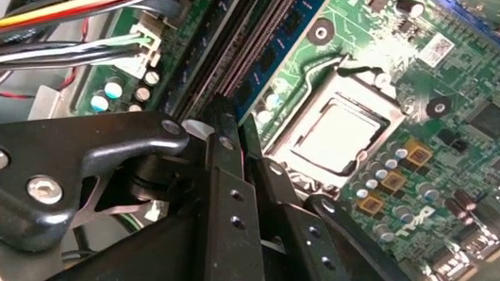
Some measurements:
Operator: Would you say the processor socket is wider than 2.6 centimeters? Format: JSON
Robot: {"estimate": true}
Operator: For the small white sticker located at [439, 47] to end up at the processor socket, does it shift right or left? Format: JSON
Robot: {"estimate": "left"}
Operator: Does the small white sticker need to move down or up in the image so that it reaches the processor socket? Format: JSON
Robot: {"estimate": "down"}
